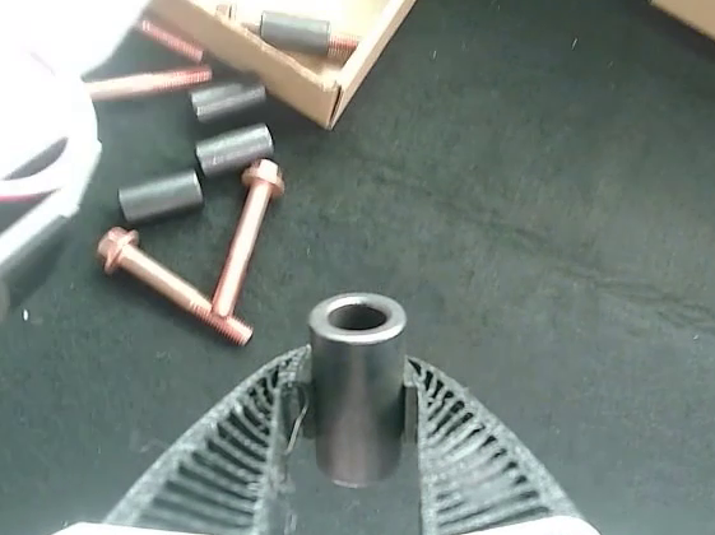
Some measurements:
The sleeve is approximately 0.8 inches in width.
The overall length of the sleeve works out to 1.7 inches.
